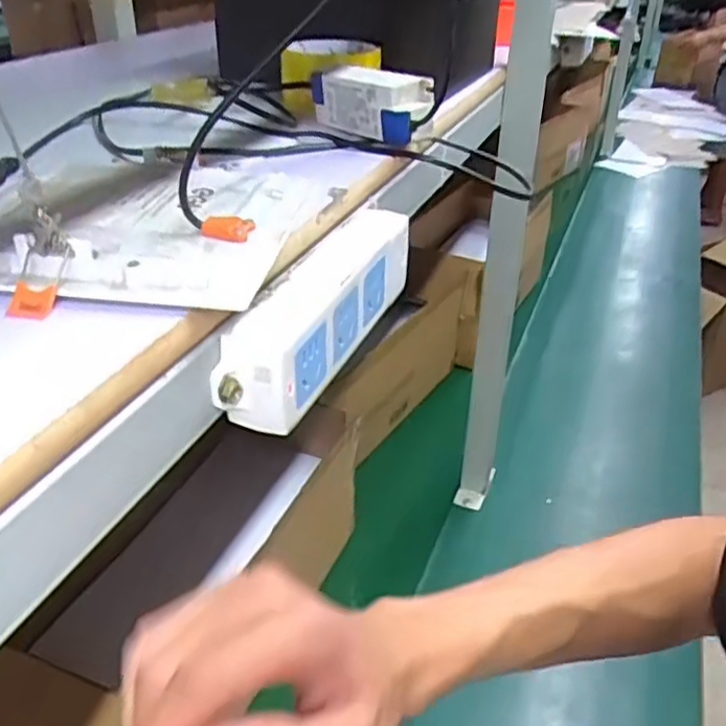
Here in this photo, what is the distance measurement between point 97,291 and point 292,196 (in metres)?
0.137

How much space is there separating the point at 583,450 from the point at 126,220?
164.0 cm

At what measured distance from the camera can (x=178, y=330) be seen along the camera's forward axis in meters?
0.290

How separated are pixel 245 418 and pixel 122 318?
74 mm

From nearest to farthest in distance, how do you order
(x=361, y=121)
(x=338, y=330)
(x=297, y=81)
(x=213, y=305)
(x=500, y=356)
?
(x=213, y=305), (x=338, y=330), (x=361, y=121), (x=297, y=81), (x=500, y=356)

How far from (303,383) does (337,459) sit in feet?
1.810

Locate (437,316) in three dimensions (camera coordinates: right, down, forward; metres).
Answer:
(0.133, -0.083, 1.265)

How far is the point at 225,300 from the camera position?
0.984 feet

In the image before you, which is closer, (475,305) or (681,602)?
(681,602)

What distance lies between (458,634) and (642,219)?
1.887 metres

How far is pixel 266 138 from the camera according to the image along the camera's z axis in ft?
1.736

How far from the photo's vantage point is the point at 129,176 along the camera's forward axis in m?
0.412

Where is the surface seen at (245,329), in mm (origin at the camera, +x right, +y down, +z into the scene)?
(-53, -15, 321)

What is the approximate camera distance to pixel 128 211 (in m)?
0.363

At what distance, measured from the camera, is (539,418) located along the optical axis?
67.43 inches

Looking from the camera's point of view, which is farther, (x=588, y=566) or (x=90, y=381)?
(x=588, y=566)

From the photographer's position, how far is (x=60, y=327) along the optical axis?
293 mm

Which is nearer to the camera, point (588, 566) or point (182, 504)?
point (588, 566)

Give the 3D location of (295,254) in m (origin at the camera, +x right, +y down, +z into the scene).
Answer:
(-0.035, -0.057, 0.372)

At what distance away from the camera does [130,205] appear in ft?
1.217

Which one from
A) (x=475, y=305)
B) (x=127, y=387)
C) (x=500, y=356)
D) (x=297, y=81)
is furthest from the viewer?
(x=500, y=356)

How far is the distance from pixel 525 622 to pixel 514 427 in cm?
138.4

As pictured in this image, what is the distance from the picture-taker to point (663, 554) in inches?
15.33
